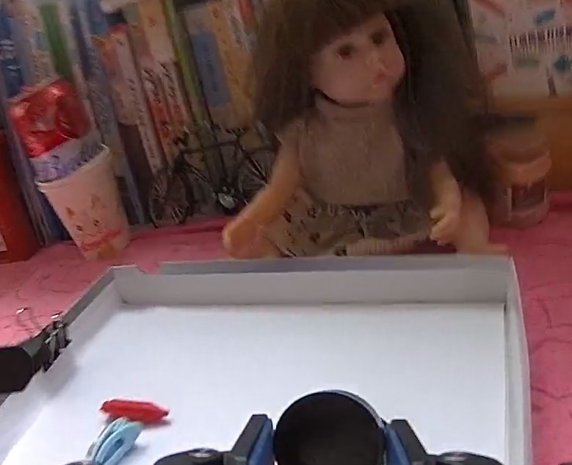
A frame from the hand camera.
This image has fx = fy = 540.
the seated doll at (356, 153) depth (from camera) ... 40.4 cm
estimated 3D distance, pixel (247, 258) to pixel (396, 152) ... 13.3 cm
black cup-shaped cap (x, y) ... (328, 444)
